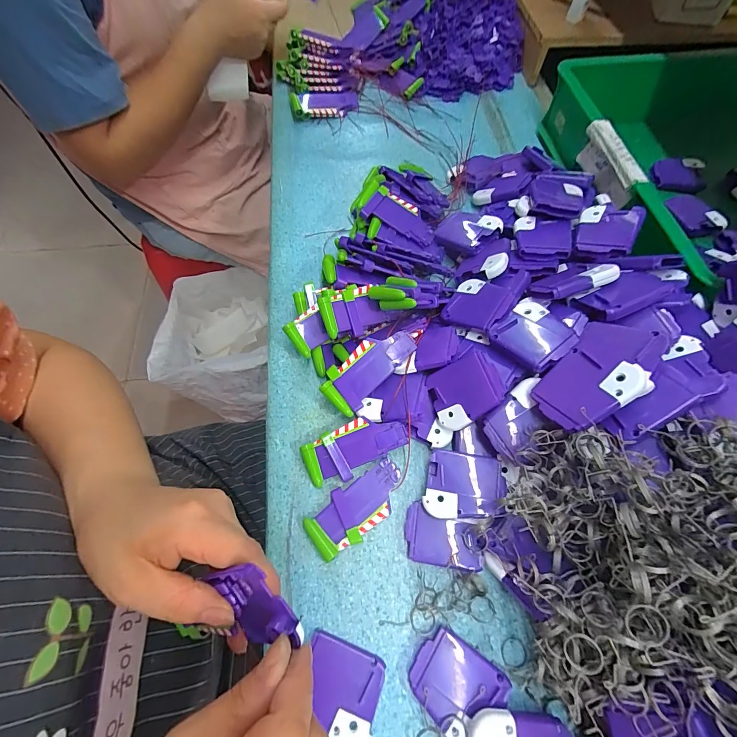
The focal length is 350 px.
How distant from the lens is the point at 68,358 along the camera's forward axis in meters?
0.321

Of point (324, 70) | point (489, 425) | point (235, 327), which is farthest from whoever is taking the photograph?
point (235, 327)

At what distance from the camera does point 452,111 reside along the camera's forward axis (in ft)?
1.680

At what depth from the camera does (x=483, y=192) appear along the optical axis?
1.405ft

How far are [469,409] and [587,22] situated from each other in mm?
628

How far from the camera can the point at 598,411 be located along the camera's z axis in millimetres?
238

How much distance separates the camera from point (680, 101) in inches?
20.44

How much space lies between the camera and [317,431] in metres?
0.326

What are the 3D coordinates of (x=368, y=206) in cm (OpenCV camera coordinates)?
(0.0, -17.3, 37.6)

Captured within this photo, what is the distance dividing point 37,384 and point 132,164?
399 millimetres

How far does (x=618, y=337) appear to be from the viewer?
0.261 meters

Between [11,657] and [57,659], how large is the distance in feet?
0.070

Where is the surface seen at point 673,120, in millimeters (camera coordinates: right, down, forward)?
(469, -382, 541)

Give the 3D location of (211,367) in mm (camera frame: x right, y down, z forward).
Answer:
(-312, -2, 699)

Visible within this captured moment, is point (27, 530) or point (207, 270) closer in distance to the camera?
point (27, 530)

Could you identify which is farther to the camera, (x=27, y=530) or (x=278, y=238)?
(x=278, y=238)

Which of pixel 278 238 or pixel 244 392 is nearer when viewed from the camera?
pixel 278 238

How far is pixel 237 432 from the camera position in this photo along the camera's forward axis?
49.3cm

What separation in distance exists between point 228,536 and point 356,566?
0.126m

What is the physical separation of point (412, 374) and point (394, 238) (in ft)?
0.524

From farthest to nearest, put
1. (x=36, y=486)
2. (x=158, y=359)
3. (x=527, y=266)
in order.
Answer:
(x=158, y=359), (x=527, y=266), (x=36, y=486)

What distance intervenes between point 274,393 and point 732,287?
394 millimetres

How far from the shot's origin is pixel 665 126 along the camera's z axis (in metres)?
0.550
